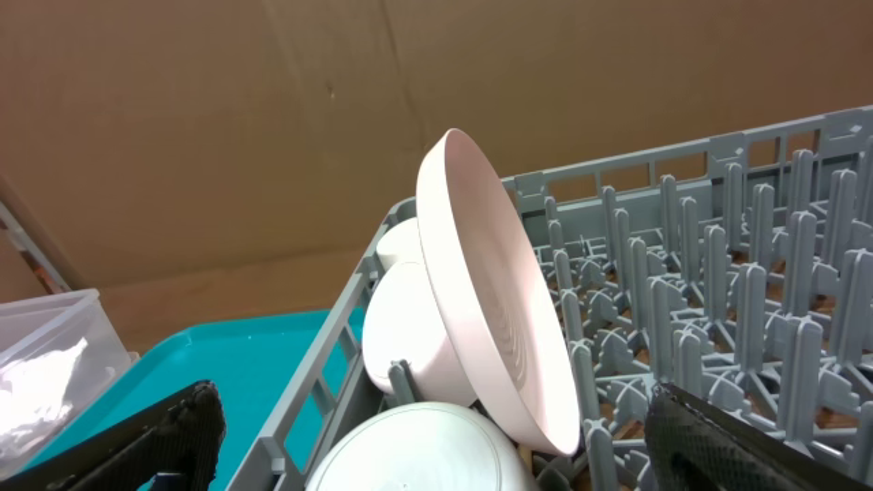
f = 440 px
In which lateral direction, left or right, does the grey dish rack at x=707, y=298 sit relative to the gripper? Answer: right
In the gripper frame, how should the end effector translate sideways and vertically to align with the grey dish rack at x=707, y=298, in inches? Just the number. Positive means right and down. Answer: (8.0, 4.0)
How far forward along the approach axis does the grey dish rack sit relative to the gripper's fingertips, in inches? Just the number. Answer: 8.3
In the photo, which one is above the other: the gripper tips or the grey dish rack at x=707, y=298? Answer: the grey dish rack at x=707, y=298
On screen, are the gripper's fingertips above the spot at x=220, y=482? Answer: yes
